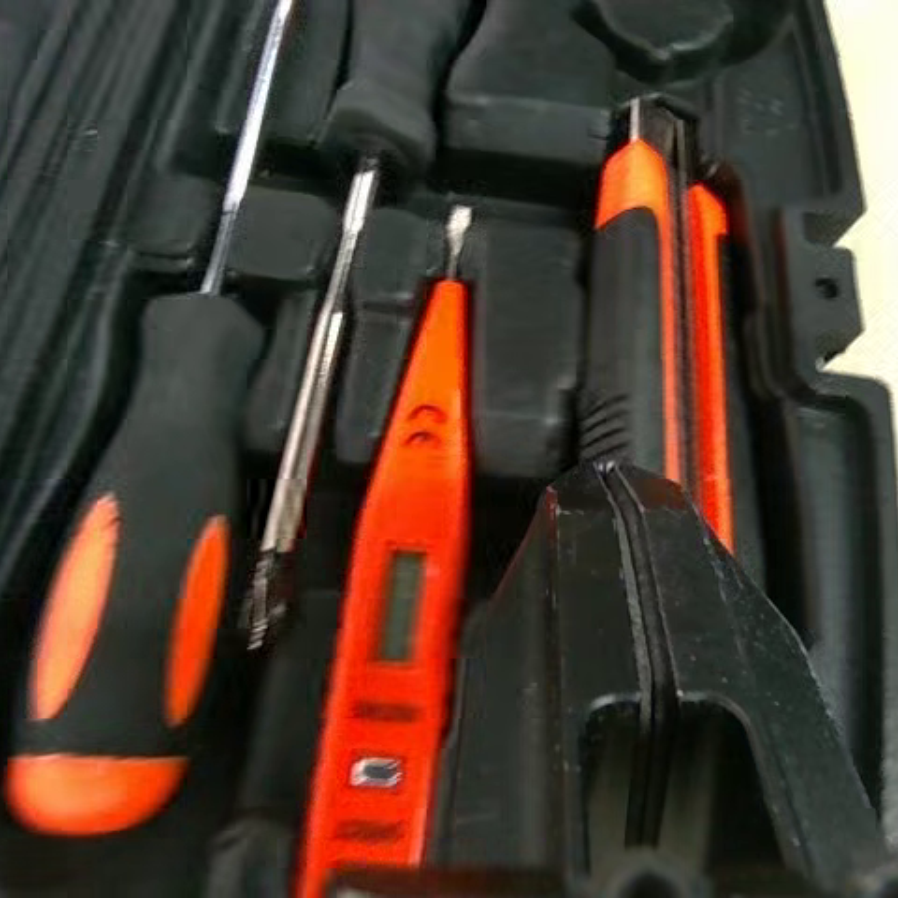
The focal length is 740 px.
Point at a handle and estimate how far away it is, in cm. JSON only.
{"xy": [128, 627], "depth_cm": 9.8}
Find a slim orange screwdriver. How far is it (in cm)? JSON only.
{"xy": [386, 719], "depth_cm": 10.1}
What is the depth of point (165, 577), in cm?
10.2
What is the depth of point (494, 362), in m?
0.124
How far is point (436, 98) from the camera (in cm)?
14.9
